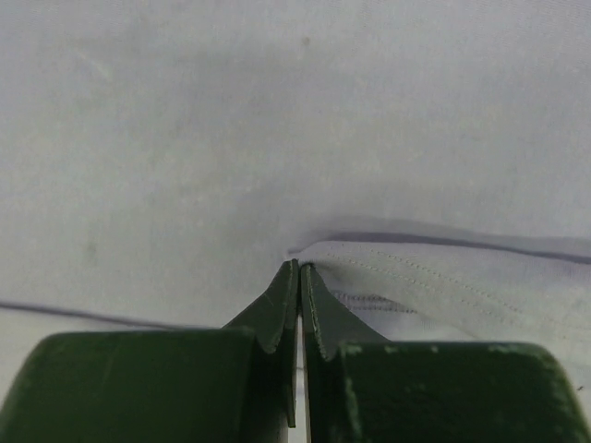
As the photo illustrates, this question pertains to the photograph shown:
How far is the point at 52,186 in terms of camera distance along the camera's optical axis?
0.516 ft

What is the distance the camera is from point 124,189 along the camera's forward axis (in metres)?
0.16

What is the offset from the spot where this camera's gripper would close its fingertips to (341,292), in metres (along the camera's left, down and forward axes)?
(-0.019, 0.012, 0.016)

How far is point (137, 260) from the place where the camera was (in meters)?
0.17

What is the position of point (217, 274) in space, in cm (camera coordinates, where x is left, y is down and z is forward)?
(4.0, 2.2, 16.8)

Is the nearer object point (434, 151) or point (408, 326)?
point (434, 151)

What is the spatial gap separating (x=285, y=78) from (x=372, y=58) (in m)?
0.03

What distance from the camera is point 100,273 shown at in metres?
0.17

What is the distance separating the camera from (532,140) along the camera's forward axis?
145mm

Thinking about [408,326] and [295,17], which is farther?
[408,326]

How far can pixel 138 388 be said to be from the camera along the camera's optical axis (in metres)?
0.03

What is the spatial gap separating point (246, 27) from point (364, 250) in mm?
100

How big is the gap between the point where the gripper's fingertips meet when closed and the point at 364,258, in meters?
0.03

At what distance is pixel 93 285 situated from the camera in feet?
0.57

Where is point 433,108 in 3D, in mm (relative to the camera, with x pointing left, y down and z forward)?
(-51, -47, 142)

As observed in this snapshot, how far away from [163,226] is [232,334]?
5.46 inches

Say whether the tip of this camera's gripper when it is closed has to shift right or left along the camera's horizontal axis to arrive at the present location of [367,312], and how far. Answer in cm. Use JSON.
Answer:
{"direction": "right", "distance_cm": 3.2}

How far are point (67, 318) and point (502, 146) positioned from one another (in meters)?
0.22

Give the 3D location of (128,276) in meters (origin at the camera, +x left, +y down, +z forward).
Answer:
(0.082, 0.023, 0.170)

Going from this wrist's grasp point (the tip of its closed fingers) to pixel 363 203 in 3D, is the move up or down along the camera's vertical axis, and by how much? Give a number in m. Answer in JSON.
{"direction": "up", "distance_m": 0.028}

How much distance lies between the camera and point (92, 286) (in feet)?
0.57

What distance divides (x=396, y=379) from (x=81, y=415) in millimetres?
27

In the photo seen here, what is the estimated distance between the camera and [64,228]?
164 millimetres

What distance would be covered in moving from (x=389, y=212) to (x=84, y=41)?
139 mm
